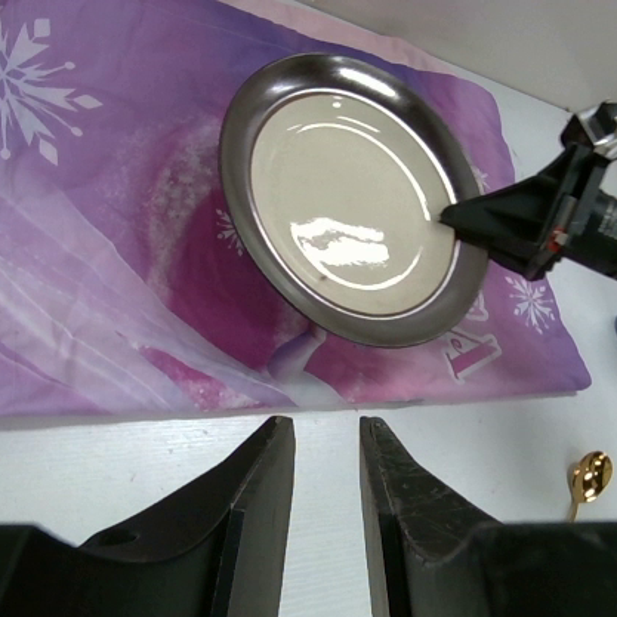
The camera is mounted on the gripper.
Q1. Fingertips: closer than 20 centimeters to the plate at x=344, y=169?
(A) Yes
(B) No
A1. B

